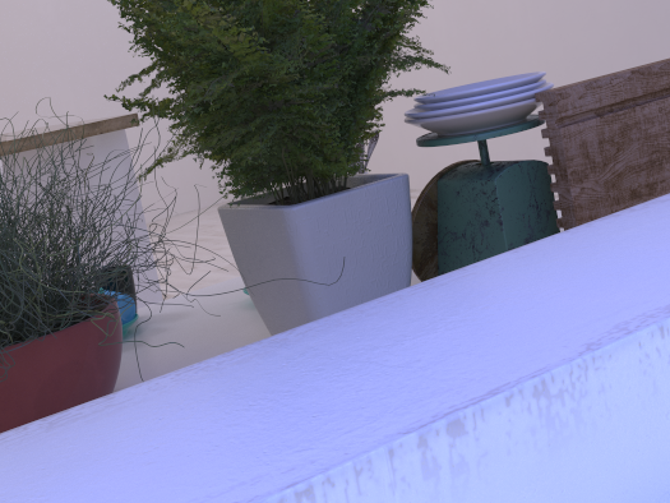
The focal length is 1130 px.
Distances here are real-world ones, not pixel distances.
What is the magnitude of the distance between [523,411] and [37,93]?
7145 mm

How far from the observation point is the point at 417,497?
0.40 meters

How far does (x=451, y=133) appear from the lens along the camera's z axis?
1195 mm

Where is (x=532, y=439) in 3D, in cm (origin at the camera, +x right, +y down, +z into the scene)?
(7, 7, 43)

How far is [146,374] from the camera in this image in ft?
4.24

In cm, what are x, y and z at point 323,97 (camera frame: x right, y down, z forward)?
(-1, -16, 116)

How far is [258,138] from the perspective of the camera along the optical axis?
3.71 ft

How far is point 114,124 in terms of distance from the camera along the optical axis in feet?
12.7

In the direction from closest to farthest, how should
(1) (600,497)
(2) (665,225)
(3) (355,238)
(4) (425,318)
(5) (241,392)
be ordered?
(1) (600,497) → (5) (241,392) → (4) (425,318) → (2) (665,225) → (3) (355,238)

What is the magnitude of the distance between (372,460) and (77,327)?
0.76 metres

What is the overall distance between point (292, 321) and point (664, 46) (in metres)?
4.22

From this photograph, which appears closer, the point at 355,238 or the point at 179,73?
the point at 179,73

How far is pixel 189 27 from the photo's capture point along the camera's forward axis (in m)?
1.00

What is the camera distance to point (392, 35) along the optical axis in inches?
46.2

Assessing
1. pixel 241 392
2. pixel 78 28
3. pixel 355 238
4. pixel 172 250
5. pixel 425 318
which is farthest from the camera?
pixel 78 28

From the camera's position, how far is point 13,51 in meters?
7.11

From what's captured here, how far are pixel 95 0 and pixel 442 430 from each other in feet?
24.2

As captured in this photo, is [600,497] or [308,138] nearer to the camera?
[600,497]

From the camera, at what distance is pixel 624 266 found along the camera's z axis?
58cm

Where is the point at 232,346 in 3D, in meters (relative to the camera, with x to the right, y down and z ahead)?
(-0.12, 0.11, 1.34)

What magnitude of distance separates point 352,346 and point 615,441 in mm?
129

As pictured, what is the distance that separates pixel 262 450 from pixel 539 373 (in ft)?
0.36

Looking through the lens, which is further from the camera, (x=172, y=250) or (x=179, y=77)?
(x=172, y=250)
